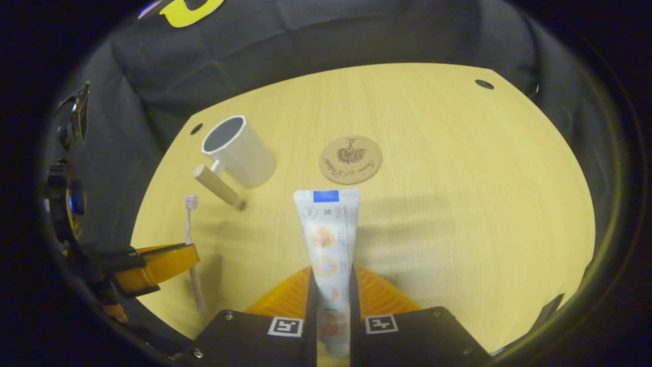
Q: Point (426, 145) — depth?
A: About 25.7 cm.
Q: Can you tell how far the toothpaste located at (328, 241) is from the camera?
A: About 11.8 cm.
Q: Would you say point (342, 148) lies more than 20 cm from where the camera is?
A: Yes.
Q: Farther one, point (406, 109) or point (286, 113)?
A: Point (286, 113).
Q: Depth to point (386, 148), please.
A: About 27.4 cm.
Q: Is point (276, 224) at less than 10 cm from the camera?
A: No.
Q: Say how far the toothpaste located at (328, 241) is from point (276, 224).
A: About 14.1 cm.
Q: Could you work out the distance between point (406, 109) and point (426, 145)?
A: About 10.9 cm.
